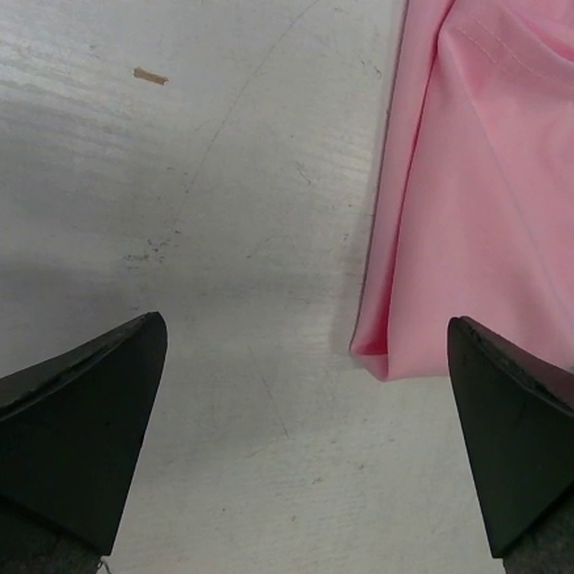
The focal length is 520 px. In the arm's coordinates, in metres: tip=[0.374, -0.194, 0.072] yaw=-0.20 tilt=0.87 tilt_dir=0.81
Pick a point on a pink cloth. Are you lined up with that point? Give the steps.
Pink cloth: at (544, 140)
Going straight down, the gripper lands at: (234, 287)
Gap right in the picture ≈ 0.156 m
Gap up in the picture ≈ 0.060 m
Picture right, in the arm's axes = (cos(yaw), sin(yaw)) = (cos(-0.20), sin(-0.20)) = (0.980, -0.199)
Picture up, in the arm's axes = (-sin(yaw), cos(yaw)) = (0.199, 0.980)
Move = gap right × picture right + gap up × picture up = 0.156 × (0.980, -0.199) + 0.060 × (0.199, 0.980) = (0.165, 0.028) m
Goal = tip + move = (0.374, -0.194) + (0.165, 0.028) = (0.539, -0.166) m
Length of the move = √(0.165² + 0.028²) = 0.167 m
Lined up (within 0.02 m)? 0.167 ≥ 0.02, so no
